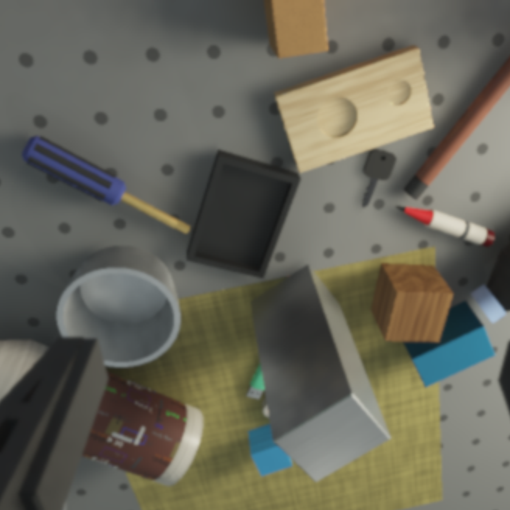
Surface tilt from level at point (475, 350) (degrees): 0
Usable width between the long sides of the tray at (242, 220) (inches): 2
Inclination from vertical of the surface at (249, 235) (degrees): 90
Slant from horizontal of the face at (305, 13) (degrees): 0
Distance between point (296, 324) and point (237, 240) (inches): 3
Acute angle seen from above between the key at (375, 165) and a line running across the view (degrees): 74
